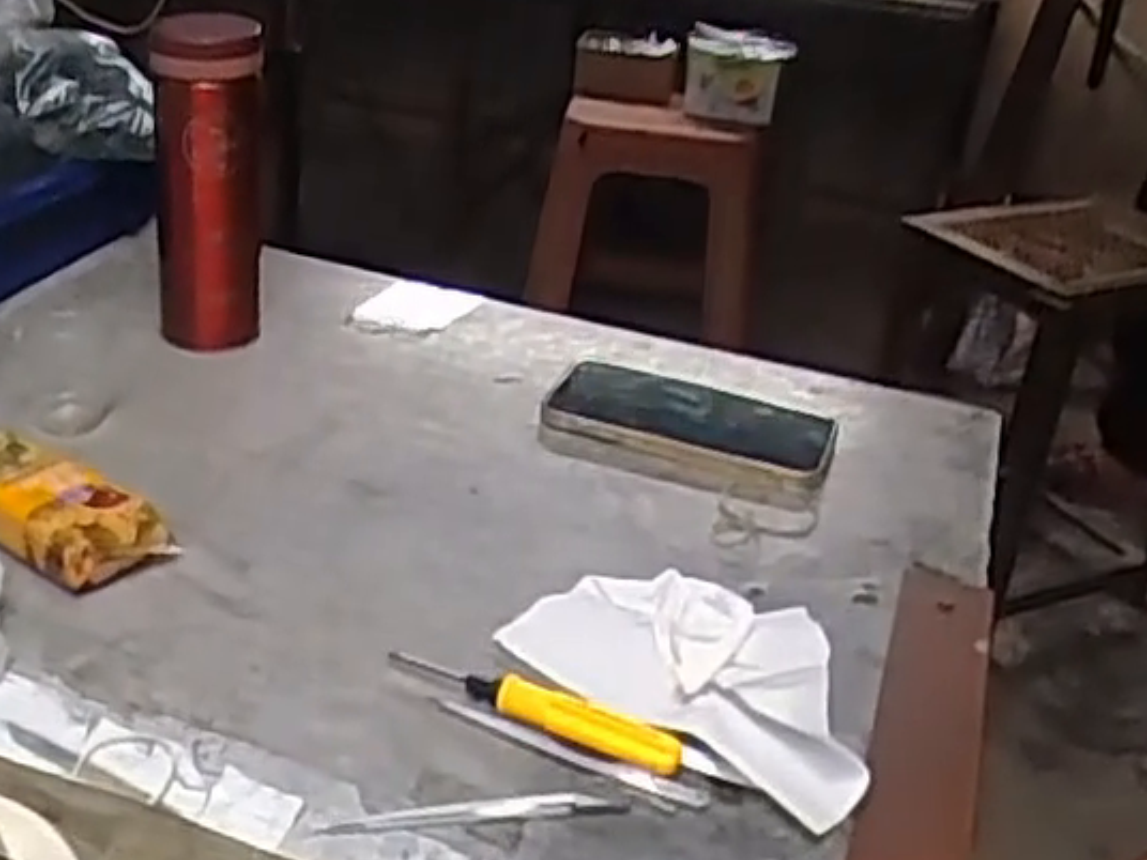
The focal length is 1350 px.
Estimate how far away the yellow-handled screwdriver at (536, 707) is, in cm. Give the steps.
Opposite edges: (390, 653), (683, 768)
Physical size across the view ≈ 12.0 cm
Size in pixels = √((683 − 390)² + (768 − 653)²) = 315 px
Distance = focal length × physical size ÷ size in pixels = 1350 × 12.0 ÷ 315 = 51.4 cm
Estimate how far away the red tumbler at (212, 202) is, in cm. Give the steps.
Opposite edges: (205, 12), (203, 351)
Physical size across the view ≈ 19.3 cm
Size in pixels = √((205 − 203)² + (351 − 12)²) = 339 px
Distance = focal length × physical size ÷ size in pixels = 1350 × 19.3 ÷ 339 = 76.9 cm
